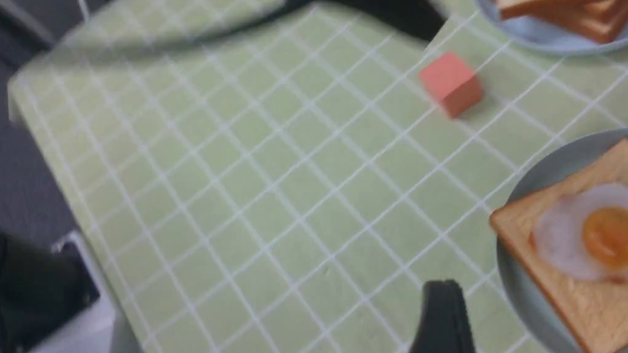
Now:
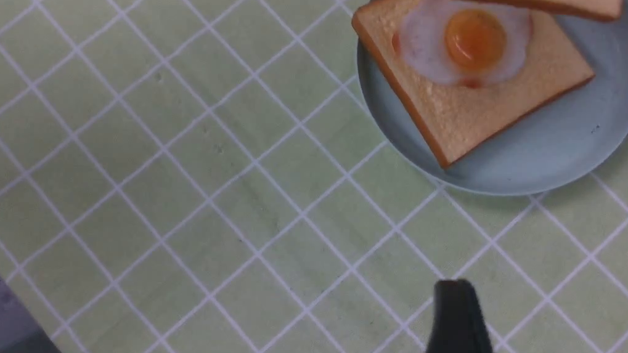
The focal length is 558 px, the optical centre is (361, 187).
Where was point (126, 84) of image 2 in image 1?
[299, 275]
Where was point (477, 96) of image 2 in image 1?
[624, 292]
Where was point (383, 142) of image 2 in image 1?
[525, 335]
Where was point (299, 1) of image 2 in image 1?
[445, 200]
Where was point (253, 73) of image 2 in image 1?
[403, 266]
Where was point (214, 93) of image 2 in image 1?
[370, 284]
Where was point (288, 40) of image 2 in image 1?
[434, 237]
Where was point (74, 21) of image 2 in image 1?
[265, 223]
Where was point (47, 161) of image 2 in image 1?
[234, 342]
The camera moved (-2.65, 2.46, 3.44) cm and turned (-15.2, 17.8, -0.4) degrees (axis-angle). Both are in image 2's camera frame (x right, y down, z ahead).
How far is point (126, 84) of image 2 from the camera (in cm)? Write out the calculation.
Same point in image 1: (299, 275)
Lens distortion: small
Without the rotation = (299, 275) rotated by (15.2, -17.8, 0.4) degrees = (111, 125)
Shift in y = 125 - 84 = 41 px
Pixels from centre = 125 - 187 = -62 px
Depth = (focal length × move down - pixels from centre × move ahead) / shift = (558 × 2.46 - (-62) × 3.44) / 41 = (1372.68 - (-213.28)) / 41 = 1585.96 / 41 = 38.7 cm
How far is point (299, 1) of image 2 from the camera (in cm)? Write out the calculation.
Same point in image 1: (445, 200)
Lens distortion: small
Without the rotation = (445, 200) rotated by (15.2, -17.8, 0.4) degrees = (270, 48)
Shift in y = 48 - 1 = 47 px
Pixels from centre = 48 - 187 = -139 px
Depth = (focal length × move down - pixels from centre × move ahead) / shift = (558 × 2.46 - (-139) × 3.44) / 47 = (1372.68 - (-478.16)) / 47 = 1850.84 / 47 = 39.4 cm
